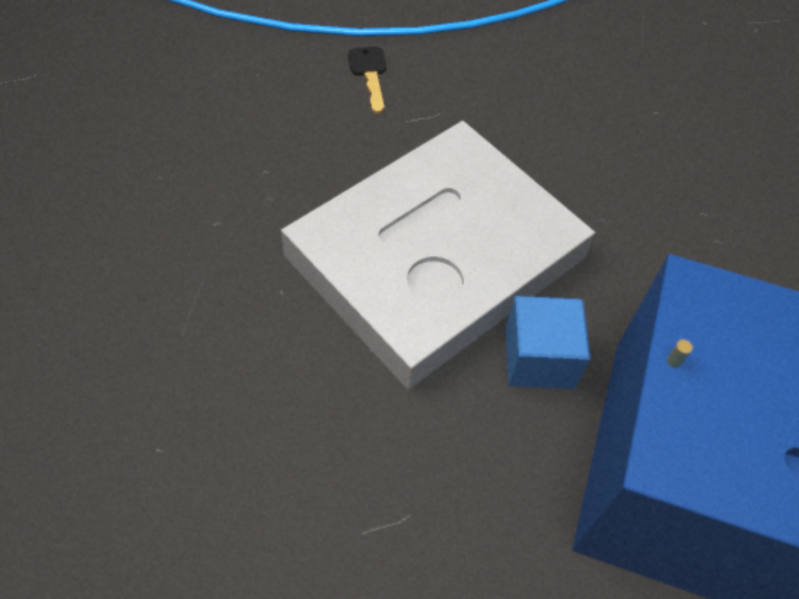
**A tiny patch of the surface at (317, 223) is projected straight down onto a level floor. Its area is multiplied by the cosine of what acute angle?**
0 degrees

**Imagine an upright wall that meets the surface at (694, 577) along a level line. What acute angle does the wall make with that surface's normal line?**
90 degrees

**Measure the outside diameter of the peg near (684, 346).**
0.6 centimeters

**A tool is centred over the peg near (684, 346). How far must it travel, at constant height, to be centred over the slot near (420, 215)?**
14.4 centimeters

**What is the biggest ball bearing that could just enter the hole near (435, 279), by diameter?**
2.7 centimeters

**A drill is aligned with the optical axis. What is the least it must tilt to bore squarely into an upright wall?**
57 degrees

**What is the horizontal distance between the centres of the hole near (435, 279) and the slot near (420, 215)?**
4.0 centimeters

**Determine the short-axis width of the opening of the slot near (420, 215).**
1.2 centimeters

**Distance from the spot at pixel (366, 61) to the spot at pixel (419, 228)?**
14.8 centimeters

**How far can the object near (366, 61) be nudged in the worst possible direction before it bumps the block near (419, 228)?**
4.9 centimeters

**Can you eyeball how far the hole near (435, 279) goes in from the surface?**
0.4 centimeters

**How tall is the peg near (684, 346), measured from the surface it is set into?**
1.2 centimeters

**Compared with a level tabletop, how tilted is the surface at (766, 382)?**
0 degrees

